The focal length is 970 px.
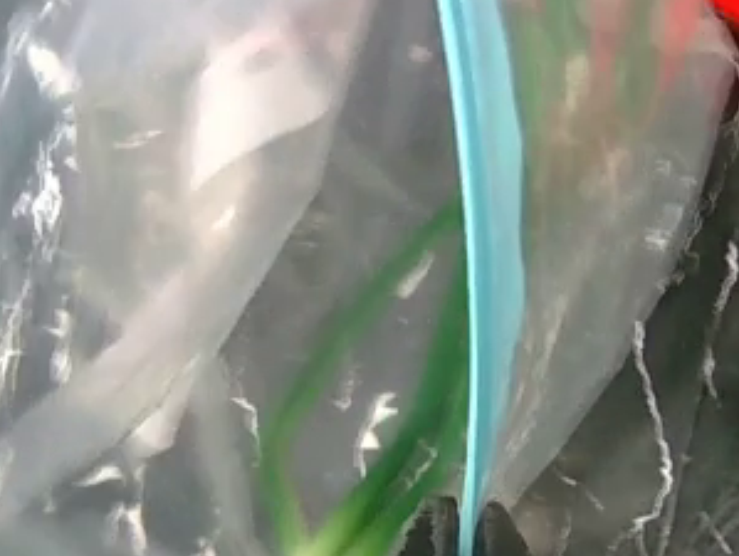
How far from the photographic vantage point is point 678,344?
28.2 cm

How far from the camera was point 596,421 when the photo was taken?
29.2cm

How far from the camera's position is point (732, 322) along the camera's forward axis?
0.275 m

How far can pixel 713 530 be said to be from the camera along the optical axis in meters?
0.274

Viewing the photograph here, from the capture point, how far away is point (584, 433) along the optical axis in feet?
0.965

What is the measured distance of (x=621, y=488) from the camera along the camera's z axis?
11.34 inches
